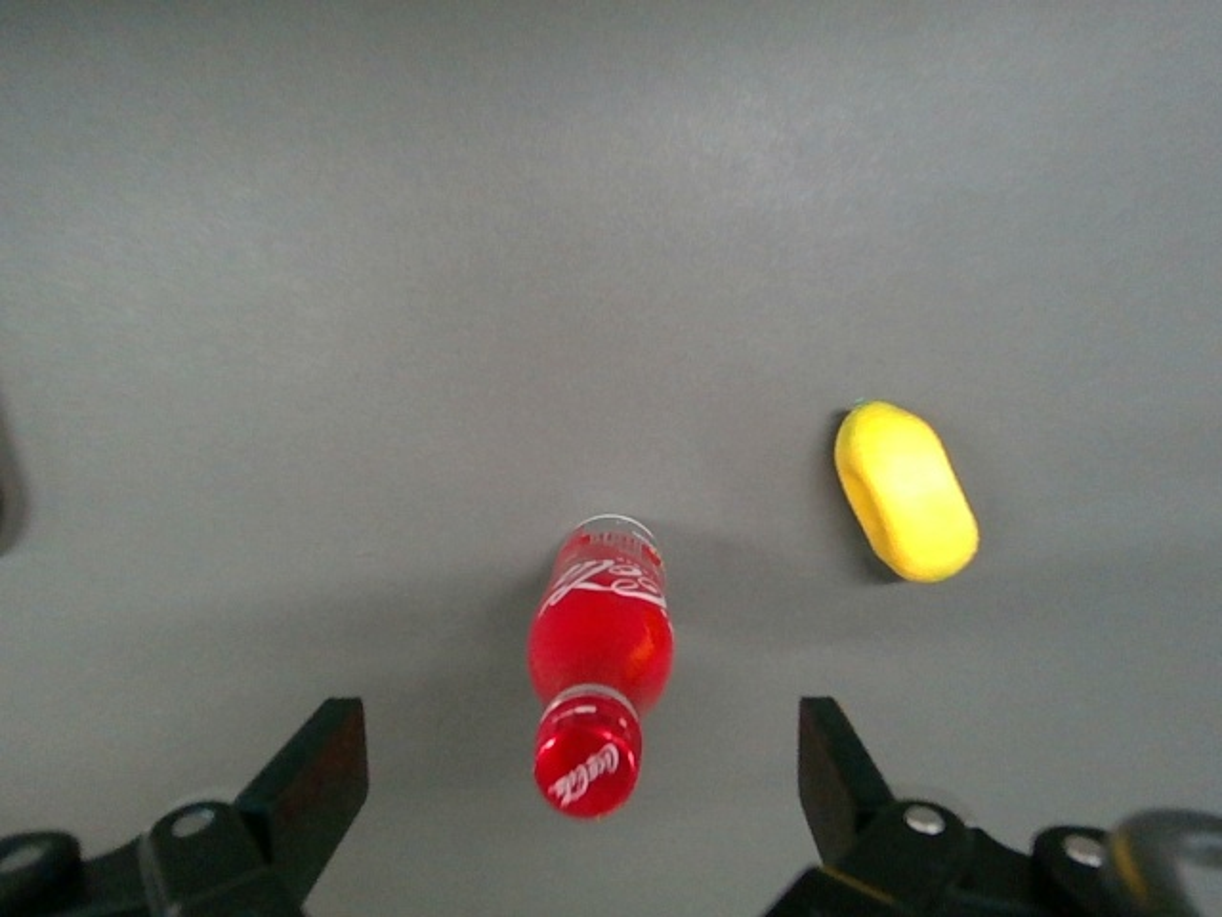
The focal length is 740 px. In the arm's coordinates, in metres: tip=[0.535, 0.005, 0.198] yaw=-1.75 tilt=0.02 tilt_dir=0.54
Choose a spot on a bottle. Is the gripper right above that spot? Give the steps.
Bottle: at (598, 650)
Where the gripper would land: (595, 584)
Error right in the image ≈ 0.002 m
Error up in the image ≈ -0.012 m
Image right, in the arm's axes = (cos(yaw), sin(yaw)) = (cos(-1.75), sin(-1.75)) = (-0.178, -0.984)
Image up, in the arm's axes = (-sin(yaw), cos(yaw)) = (0.984, -0.178)
Move = error right · image right + error up · image up = 0.002 · (-0.178, -0.984) + (-0.012) · (0.984, -0.178) = (-0.012, 0.000) m
Target = tip + move = (0.535, 0.005) + (-0.012, 0.000) = (0.523, 0.005) m
Length of the move = √((-0.012)² + 0.000²) = 0.012 m
Lined up (within 0.02 m)? 0.012 < 0.02, so yes
